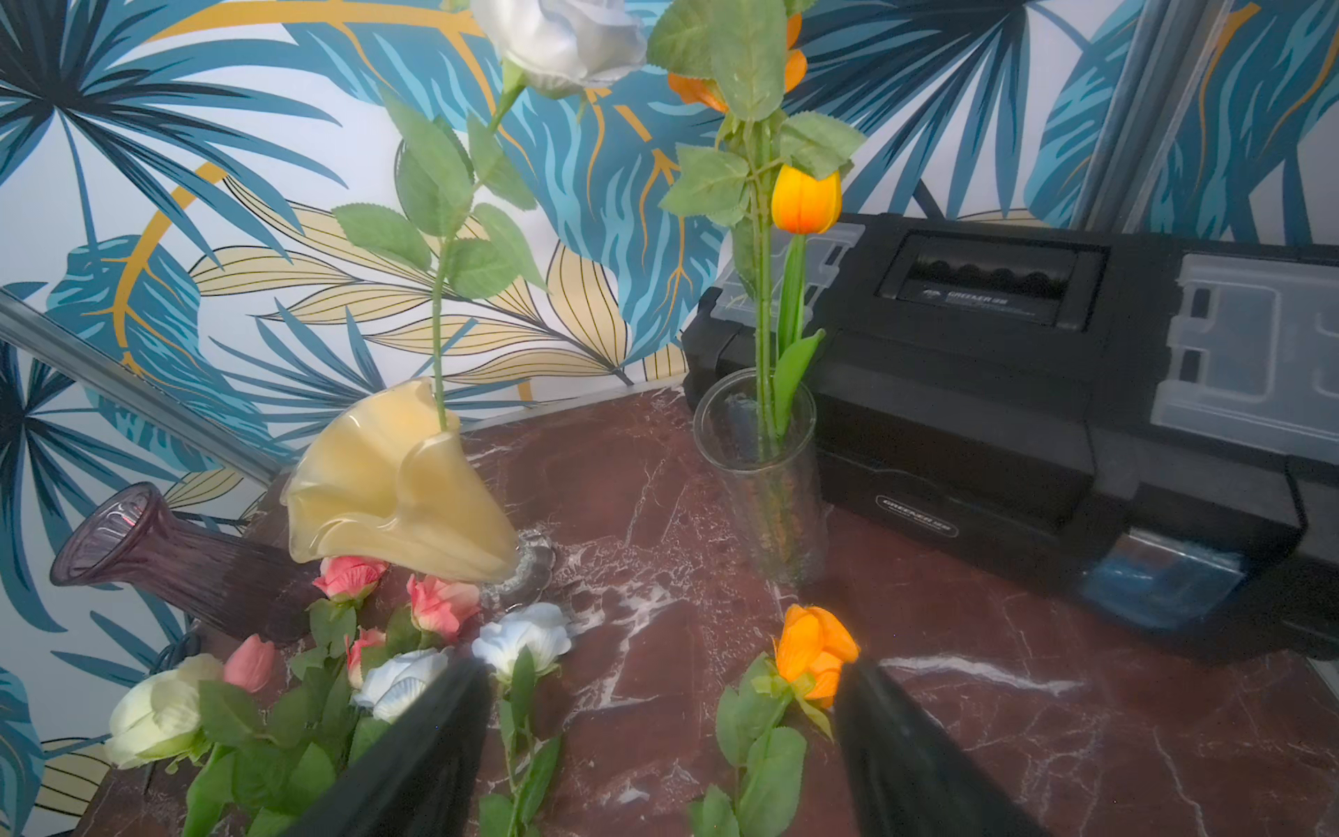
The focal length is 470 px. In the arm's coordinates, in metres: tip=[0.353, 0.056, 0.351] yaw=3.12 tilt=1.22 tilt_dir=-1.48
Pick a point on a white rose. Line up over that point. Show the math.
White rose: at (574, 42)
Going straight down, the gripper lands at: (804, 821)
Offset right in the picture ≈ -0.015 m
Offset up in the picture ≈ 0.201 m
Picture right, in the arm's axes = (cos(yaw), sin(yaw)) = (cos(3.12), sin(3.12)) = (-1.000, 0.022)
Picture up, in the arm's axes = (-sin(yaw), cos(yaw)) = (-0.022, -1.000)
Move = offset right × picture right + offset up × picture up = -0.015 × (-1.000, 0.022) + 0.201 × (-0.022, -1.000) = (0.011, -0.201) m
Target = tip + move = (0.353, 0.056) + (0.011, -0.201) = (0.364, -0.145) m
Distance to move = √(0.011² + (-0.201)²) = 0.201 m
Lined up already (within 0.02 m)? 0.201 ≥ 0.02, so no
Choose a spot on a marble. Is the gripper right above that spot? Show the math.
Marble: at (1127, 739)
Going straight down, the gripper lands at: (804, 821)
Offset right in the picture ≈ 0.214 m
Offset up in the picture ≈ 0.036 m
Picture right, in the arm's axes = (cos(yaw), sin(yaw)) = (cos(3.12), sin(3.12)) = (-1.000, 0.022)
Picture up, in the arm's axes = (-sin(yaw), cos(yaw)) = (-0.022, -1.000)
Move = offset right × picture right + offset up × picture up = 0.214 × (-1.000, 0.022) + 0.036 × (-0.022, -1.000) = (-0.215, -0.031) m
Target = tip + move = (0.353, 0.056) + (-0.215, -0.031) = (0.138, 0.025) m
Distance to move = √((-0.215)² + (-0.031)²) = 0.217 m
Lined up (within 0.02 m)? 0.217 ≥ 0.02, so no
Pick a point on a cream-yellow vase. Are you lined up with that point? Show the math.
Cream-yellow vase: at (351, 492)
Going straight down, the gripper lands at: (804, 821)
Offset right in the picture ≈ -0.316 m
Offset up in the picture ≈ 0.191 m
Picture right, in the arm's axes = (cos(yaw), sin(yaw)) = (cos(3.12), sin(3.12)) = (-1.000, 0.022)
Picture up, in the arm's axes = (-sin(yaw), cos(yaw)) = (-0.022, -1.000)
Move = offset right × picture right + offset up × picture up = -0.316 × (-1.000, 0.022) + 0.191 × (-0.022, -1.000) = (0.312, -0.198) m
Target = tip + move = (0.353, 0.056) + (0.312, -0.198) = (0.665, -0.142) m
Distance to move = √(0.312² + (-0.198)²) = 0.370 m
Lined up (within 0.02 m)? 0.370 ≥ 0.02, so no
